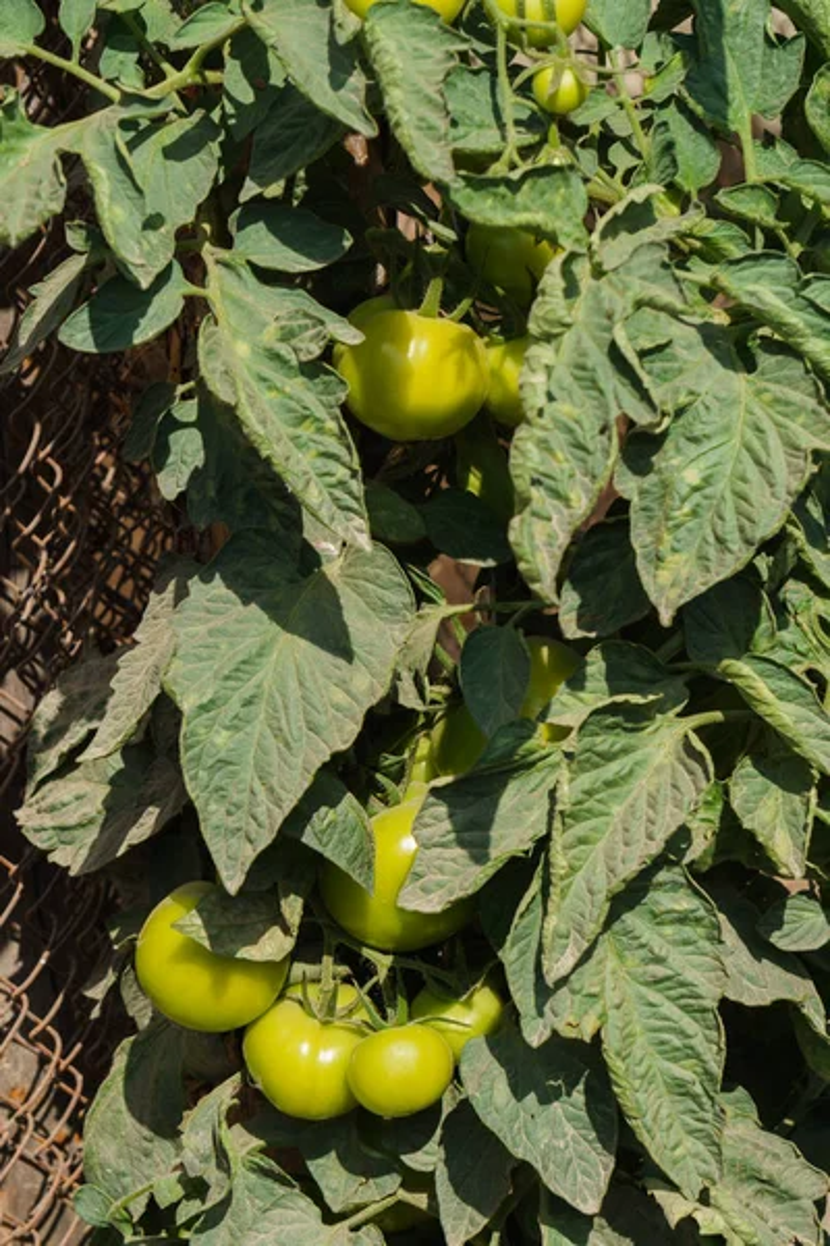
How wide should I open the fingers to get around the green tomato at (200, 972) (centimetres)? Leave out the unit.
6.2
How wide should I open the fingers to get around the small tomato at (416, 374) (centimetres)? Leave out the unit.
6.1
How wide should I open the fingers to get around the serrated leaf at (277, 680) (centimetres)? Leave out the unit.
8.1
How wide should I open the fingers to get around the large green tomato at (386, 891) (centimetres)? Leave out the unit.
6.1
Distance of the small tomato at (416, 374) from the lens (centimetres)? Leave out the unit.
95.7
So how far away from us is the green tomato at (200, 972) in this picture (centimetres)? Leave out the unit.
99.3
